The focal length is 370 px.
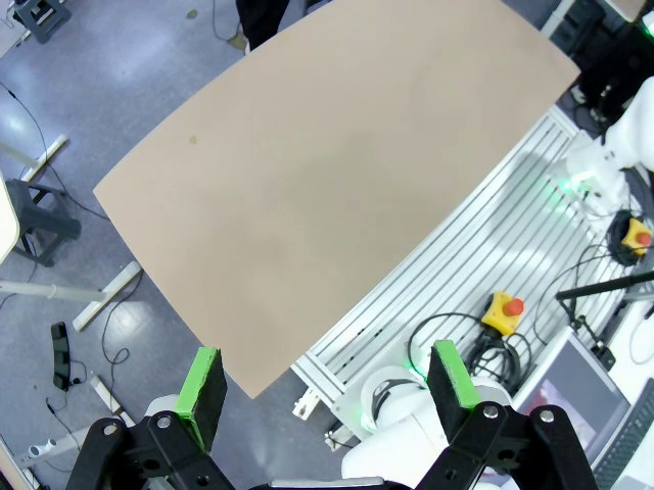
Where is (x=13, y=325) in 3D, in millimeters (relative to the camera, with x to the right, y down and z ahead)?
(-1796, 418, 1574)

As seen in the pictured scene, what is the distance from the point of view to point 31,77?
6.146 feet

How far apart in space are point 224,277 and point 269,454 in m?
1.147

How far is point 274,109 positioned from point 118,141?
1.436 metres

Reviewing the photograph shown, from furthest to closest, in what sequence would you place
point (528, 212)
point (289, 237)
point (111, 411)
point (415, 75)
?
point (111, 411) > point (528, 212) > point (415, 75) > point (289, 237)

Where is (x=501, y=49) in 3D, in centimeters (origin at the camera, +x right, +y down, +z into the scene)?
(46.5, -53.6, 79.8)

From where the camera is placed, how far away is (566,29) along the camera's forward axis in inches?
67.20

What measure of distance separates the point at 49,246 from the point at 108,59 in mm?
1225

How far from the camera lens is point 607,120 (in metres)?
1.671

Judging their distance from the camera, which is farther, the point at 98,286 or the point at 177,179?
the point at 98,286

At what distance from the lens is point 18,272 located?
5.356 ft

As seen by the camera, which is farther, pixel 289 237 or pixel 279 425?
pixel 279 425

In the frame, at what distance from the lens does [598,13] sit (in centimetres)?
142.8

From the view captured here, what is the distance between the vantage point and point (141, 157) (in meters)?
0.757

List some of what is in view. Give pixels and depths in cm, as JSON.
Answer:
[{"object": "emergency stop button", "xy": [508, 310], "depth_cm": 73.8}]

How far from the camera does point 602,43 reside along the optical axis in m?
1.715

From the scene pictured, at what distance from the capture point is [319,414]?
1.502 metres

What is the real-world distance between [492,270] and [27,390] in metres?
2.318
